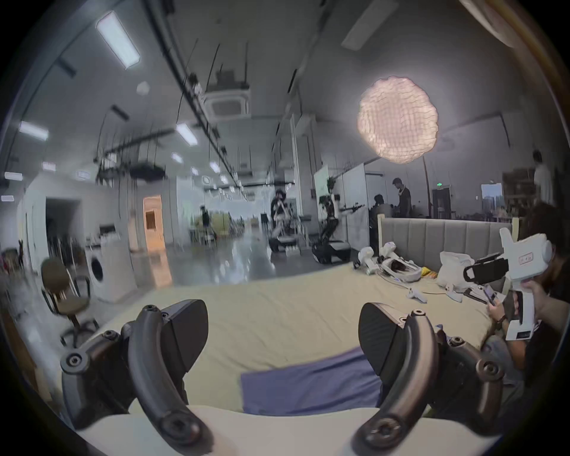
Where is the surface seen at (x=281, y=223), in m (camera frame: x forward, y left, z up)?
(4.338, 0.098, 0.137)

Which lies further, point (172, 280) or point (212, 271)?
point (212, 271)

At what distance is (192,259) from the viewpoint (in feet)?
13.096

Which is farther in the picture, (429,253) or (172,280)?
(172,280)

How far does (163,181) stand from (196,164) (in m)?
1.669

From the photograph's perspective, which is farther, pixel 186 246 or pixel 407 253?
pixel 186 246

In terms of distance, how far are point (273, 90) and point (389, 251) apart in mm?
5884

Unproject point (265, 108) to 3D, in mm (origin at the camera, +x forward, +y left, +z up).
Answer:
(5358, 769, 4585)

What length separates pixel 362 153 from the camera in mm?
7575

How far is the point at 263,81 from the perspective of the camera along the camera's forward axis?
3886mm

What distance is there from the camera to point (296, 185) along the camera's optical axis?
21.372 feet

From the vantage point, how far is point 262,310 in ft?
2.459

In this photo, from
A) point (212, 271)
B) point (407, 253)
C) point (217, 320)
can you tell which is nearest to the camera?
point (217, 320)

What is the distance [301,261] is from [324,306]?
8.221ft

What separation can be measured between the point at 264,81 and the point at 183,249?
6.357 metres

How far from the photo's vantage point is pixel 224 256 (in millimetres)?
4172

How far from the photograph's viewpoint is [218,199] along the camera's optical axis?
7277 mm

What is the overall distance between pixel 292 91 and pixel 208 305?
5.089m

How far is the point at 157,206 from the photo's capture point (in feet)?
18.956

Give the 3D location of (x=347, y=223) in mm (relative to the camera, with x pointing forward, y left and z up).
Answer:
(3772, -1446, 124)

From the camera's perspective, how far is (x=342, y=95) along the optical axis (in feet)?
15.024

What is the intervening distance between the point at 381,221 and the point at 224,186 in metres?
7.299

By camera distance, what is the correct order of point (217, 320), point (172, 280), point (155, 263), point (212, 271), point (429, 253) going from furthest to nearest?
point (155, 263), point (212, 271), point (172, 280), point (429, 253), point (217, 320)
